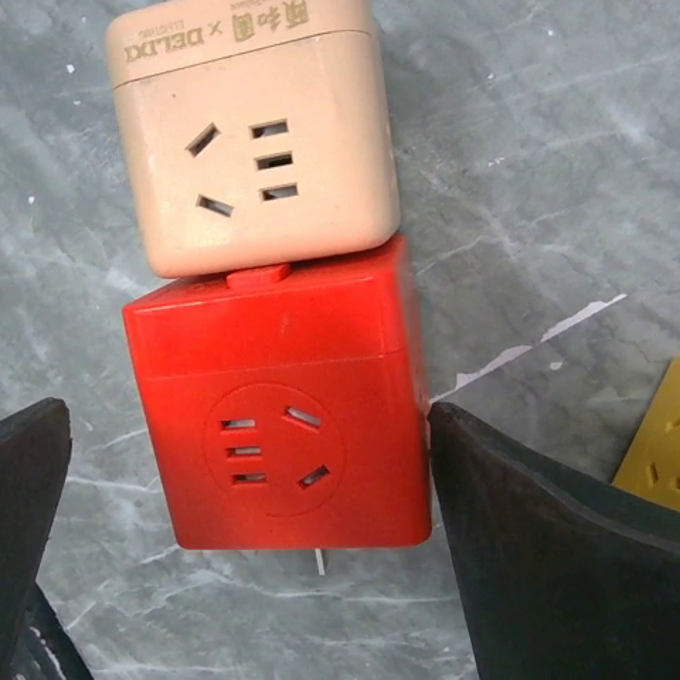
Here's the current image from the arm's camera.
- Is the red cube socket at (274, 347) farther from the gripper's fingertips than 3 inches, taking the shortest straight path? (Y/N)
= N
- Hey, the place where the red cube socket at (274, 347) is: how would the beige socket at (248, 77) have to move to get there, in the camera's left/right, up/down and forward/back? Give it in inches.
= 0 to the right; 2 down; 0 back
